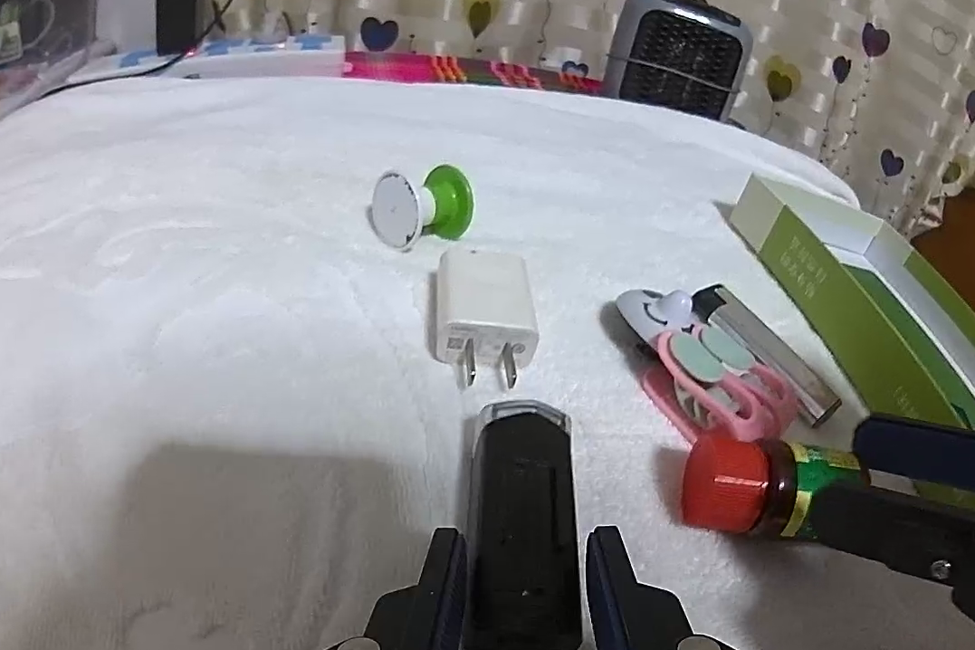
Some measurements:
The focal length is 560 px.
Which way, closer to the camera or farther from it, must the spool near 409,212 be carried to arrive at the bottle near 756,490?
closer
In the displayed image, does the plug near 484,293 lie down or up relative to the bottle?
up
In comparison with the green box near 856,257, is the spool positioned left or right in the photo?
left
